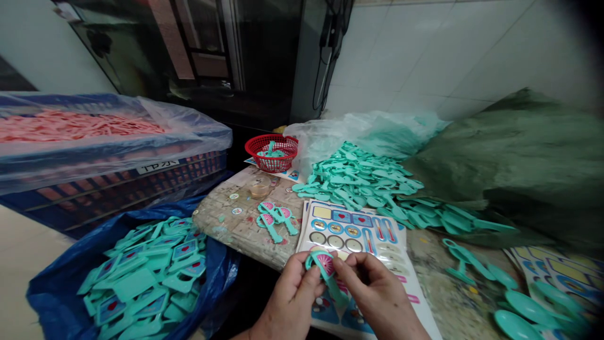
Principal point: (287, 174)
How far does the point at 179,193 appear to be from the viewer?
24.50 inches

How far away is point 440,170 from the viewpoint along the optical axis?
43.7 centimetres

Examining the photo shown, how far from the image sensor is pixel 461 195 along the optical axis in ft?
1.188

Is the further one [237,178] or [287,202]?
[237,178]

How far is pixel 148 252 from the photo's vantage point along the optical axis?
1.093 feet

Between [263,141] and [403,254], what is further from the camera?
[263,141]

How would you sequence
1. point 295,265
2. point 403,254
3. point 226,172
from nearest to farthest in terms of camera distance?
point 295,265 → point 403,254 → point 226,172

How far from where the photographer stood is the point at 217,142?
0.586 m

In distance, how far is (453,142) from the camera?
0.517 meters

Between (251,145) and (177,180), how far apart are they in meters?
0.412

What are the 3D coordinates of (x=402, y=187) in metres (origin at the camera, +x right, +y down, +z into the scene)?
(0.359, 0.056, 0.464)

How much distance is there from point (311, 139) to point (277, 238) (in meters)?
0.362

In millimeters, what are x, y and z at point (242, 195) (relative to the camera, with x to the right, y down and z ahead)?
(-139, 85, 448)

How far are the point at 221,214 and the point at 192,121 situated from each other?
57.7 centimetres

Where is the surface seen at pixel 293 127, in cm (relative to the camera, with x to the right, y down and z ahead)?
(1.5, -19.4, 46.9)

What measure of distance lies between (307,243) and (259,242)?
0.106 metres

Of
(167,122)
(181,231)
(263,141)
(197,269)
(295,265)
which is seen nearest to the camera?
(295,265)

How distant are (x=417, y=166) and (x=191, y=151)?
781 millimetres

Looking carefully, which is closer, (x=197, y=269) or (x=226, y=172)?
(x=197, y=269)

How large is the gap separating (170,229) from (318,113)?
1.142 metres

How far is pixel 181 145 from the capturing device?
541 mm

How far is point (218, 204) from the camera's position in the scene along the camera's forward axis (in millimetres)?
410

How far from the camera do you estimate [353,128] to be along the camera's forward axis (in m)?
0.448
